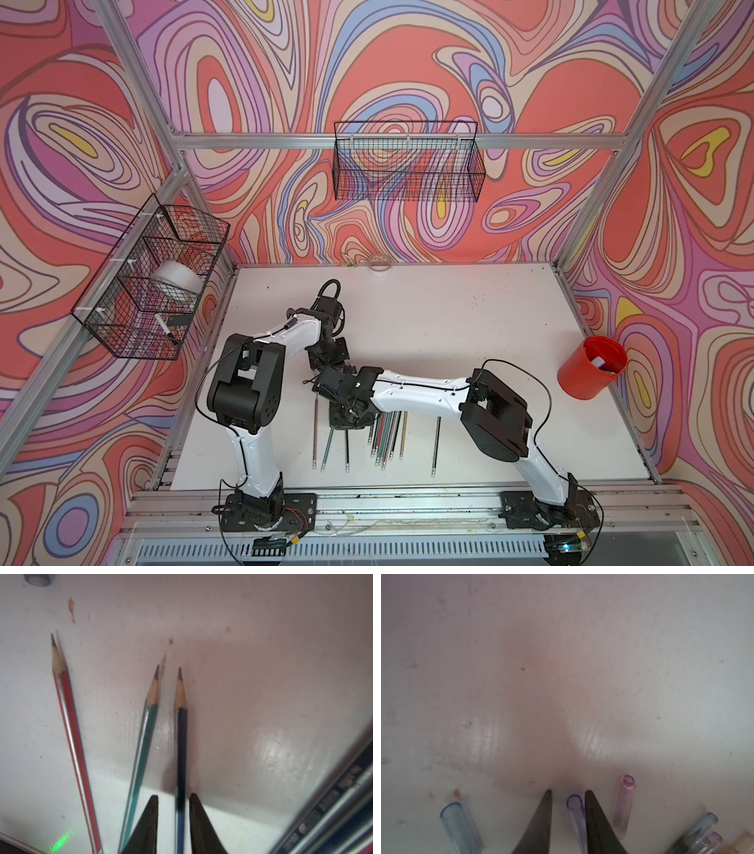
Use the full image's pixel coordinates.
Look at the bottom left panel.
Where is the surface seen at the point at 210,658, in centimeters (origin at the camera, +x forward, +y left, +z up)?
(7.3, -1.1, 2.4)

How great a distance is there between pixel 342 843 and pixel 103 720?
0.146 meters

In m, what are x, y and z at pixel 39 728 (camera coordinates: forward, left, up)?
(0.109, 0.111, -0.010)

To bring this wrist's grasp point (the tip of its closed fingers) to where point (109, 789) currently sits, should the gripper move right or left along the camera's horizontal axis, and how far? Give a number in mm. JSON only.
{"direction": "left", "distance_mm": 52}

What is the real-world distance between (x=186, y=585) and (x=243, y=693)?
0.050m

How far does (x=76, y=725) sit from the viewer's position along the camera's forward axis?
0.101 metres

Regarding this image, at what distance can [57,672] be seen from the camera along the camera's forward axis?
0.291 feet

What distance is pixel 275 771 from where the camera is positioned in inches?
3.34

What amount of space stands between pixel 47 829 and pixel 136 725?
0.547 ft

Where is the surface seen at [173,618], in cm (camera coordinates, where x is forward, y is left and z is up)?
(7.1, 0.6, 4.1)

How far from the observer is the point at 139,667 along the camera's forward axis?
0.265 ft

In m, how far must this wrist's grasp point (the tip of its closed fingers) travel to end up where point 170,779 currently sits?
0.013

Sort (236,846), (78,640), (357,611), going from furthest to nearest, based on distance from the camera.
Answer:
(236,846)
(78,640)
(357,611)

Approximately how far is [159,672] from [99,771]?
8.4 cm

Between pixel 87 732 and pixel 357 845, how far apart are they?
0.162 m

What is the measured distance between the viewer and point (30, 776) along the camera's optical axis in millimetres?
130

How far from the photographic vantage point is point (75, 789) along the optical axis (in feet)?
0.403

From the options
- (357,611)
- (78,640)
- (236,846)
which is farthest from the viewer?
(236,846)

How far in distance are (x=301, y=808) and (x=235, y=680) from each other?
0.074 meters

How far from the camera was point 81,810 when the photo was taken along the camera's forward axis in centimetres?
13.0

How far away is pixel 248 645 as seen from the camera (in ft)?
0.226

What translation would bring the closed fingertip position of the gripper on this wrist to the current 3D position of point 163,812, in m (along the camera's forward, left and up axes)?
(0.016, 0.011, -0.015)

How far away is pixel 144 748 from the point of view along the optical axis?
95mm

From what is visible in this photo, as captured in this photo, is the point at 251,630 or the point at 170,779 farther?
the point at 170,779

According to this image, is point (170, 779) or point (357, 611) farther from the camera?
point (170, 779)

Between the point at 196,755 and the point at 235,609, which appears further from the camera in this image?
the point at 196,755

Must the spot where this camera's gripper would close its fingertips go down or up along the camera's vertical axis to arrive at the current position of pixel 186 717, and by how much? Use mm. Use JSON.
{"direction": "up", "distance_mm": 49}
